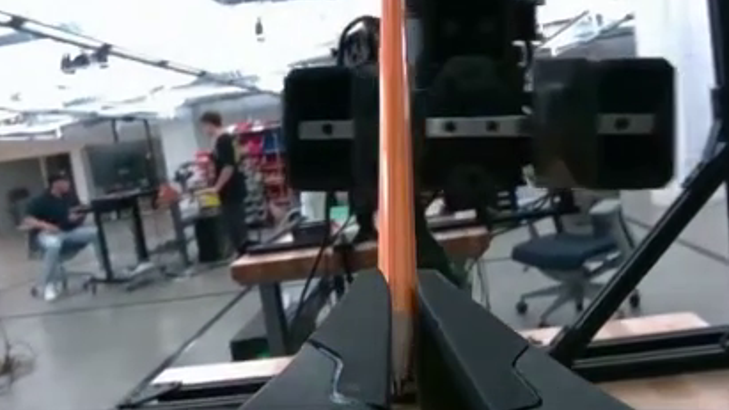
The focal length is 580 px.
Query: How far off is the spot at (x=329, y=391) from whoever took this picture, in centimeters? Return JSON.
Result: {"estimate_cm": 6.3}
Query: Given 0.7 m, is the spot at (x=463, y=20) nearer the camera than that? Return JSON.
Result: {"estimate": true}
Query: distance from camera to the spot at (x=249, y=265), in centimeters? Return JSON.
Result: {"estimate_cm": 176.0}
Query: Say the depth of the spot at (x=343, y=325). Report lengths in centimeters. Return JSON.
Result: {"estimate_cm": 8.1}
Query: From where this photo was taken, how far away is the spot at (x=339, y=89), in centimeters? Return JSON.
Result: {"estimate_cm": 28.0}
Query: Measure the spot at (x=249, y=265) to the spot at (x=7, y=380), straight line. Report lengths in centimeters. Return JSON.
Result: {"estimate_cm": 246.8}
